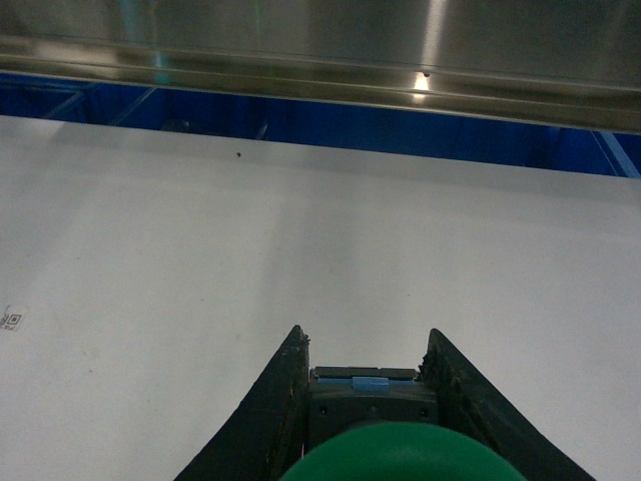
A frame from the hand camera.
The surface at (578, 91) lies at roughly 31 centimeters from the camera.
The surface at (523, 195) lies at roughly 39 centimeters from the camera.
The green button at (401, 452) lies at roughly 6 centimeters from the camera.
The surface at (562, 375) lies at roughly 28 centimeters from the camera.
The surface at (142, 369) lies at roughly 27 centimeters from the camera.
